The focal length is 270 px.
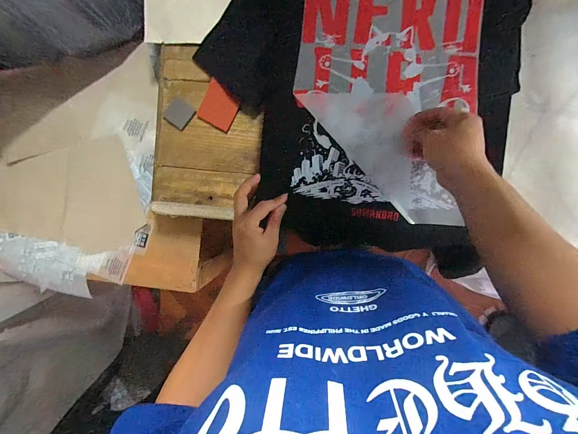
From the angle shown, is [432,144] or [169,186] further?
[169,186]

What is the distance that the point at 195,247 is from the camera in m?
0.691

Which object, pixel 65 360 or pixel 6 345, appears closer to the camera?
pixel 6 345

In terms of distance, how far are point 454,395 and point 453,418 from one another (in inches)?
0.52

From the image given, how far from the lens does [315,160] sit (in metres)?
0.433

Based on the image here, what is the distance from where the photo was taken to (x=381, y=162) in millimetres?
417

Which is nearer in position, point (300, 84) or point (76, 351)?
point (300, 84)

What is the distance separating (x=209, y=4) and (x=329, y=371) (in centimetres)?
70.3

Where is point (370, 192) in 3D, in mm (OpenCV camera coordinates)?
(129, -39, 426)

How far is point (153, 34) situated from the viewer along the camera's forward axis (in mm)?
575

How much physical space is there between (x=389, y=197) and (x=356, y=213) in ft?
0.184

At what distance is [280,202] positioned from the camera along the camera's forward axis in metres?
0.430

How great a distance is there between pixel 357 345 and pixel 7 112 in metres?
1.039

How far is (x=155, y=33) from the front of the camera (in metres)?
0.574

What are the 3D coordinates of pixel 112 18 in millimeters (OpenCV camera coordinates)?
(-369, -416, 562)

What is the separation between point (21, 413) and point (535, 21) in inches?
68.52

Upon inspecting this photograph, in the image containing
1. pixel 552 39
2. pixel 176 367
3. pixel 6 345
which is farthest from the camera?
pixel 6 345

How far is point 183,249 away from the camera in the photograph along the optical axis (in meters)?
0.691

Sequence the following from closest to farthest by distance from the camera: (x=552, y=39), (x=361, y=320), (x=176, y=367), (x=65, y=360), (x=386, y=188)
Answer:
(x=361, y=320)
(x=176, y=367)
(x=386, y=188)
(x=552, y=39)
(x=65, y=360)

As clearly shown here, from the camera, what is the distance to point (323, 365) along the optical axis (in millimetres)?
215

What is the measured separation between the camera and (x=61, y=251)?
2.275 feet

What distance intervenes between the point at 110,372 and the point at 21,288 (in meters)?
0.655

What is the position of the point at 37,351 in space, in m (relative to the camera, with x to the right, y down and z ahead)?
(-0.857, 0.459, 0.915)
